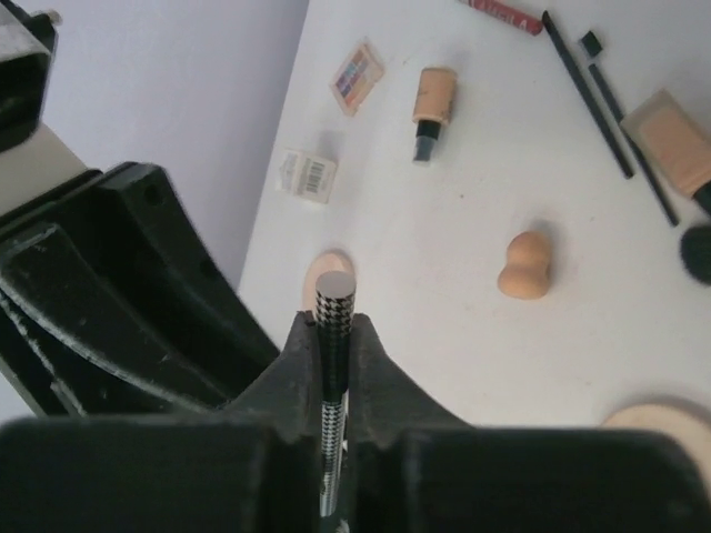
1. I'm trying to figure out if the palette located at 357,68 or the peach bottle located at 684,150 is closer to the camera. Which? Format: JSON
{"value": "peach bottle"}
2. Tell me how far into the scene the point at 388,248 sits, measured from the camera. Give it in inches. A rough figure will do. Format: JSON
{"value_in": 21}
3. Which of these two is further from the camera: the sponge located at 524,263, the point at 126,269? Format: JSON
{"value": "sponge located at 524,263"}
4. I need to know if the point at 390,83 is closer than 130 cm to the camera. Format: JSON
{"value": true}
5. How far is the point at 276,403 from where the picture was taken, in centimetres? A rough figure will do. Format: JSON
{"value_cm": 8}
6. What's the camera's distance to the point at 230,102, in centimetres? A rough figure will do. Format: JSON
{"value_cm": 77}
